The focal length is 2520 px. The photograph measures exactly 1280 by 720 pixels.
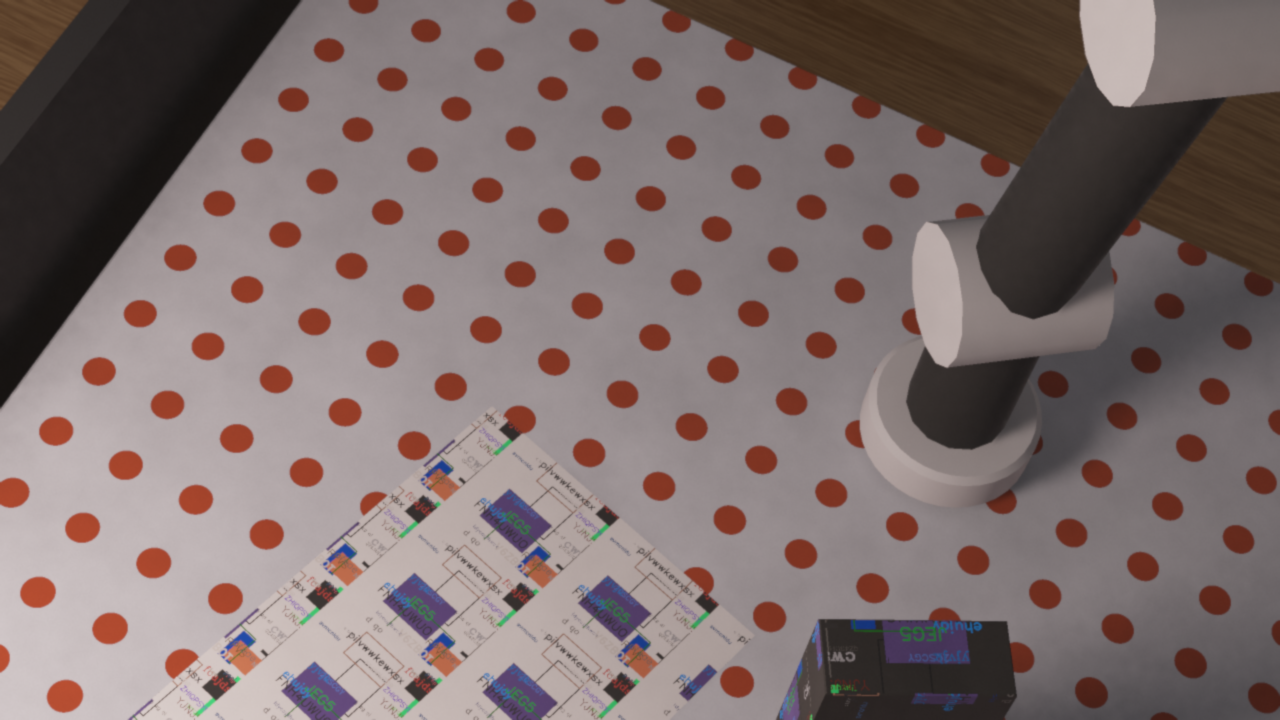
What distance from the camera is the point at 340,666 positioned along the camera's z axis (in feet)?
4.614

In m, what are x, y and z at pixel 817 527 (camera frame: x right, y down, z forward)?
(0.105, 0.099, 1.490)

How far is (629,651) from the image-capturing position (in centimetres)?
143.3

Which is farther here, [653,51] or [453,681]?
[653,51]

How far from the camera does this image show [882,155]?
5.377 feet

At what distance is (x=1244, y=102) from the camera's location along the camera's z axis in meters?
2.668

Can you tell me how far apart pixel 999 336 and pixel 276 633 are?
433 mm

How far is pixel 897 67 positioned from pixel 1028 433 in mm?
1188

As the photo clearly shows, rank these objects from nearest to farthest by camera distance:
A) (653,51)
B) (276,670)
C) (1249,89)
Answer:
(1249,89) → (276,670) → (653,51)

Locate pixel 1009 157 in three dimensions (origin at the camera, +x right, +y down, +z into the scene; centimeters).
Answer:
(37.9, -20.8, 259.1)

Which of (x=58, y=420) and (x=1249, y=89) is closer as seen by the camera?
(x=1249, y=89)

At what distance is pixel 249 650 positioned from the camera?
55.31 inches

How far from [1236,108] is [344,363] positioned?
1.433m

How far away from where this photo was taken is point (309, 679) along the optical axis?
1400 mm

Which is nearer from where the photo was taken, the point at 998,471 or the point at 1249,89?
the point at 1249,89

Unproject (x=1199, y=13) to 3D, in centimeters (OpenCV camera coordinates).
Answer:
(23.8, -14.7, 107.3)

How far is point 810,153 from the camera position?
1.632m

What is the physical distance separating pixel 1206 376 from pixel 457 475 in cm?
47.6

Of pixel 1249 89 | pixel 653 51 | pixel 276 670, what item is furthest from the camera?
pixel 653 51

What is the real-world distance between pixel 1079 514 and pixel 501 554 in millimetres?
350

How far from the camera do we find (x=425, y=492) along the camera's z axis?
4.822 ft

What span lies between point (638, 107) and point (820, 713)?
515mm

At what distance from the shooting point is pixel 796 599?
1.463 m
